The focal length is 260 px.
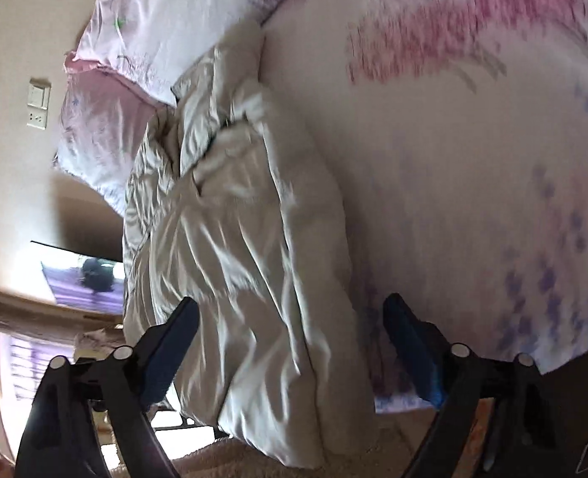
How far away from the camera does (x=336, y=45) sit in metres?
0.170

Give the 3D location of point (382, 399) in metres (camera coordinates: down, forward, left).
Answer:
(0.079, 0.105, -0.044)

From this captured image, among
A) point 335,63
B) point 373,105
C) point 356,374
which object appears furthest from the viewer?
point 335,63

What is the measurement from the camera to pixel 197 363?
0.537 feet

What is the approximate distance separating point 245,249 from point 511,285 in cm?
13.8

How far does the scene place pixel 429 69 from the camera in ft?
0.357

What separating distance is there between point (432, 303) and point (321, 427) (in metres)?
0.070

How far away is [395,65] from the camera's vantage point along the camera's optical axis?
0.127 meters

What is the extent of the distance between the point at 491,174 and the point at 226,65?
242 mm

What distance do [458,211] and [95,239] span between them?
4.155 ft

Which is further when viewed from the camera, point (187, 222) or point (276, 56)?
point (276, 56)

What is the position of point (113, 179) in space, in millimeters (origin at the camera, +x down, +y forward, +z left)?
(-160, 583, 504)

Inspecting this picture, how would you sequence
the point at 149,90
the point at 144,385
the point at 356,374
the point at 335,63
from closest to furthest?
the point at 144,385 < the point at 356,374 < the point at 335,63 < the point at 149,90

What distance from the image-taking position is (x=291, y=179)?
5.29 inches

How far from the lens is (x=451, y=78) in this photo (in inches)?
3.90

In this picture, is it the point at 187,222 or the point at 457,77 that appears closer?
the point at 457,77

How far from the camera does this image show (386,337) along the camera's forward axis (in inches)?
4.41

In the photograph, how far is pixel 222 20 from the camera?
0.273 m

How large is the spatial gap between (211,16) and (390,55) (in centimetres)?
30.9

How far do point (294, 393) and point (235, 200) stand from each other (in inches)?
4.87

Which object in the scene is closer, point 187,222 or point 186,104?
point 187,222

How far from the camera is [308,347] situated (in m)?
0.101

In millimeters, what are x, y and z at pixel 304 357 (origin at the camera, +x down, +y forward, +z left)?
(49, 100, -5)
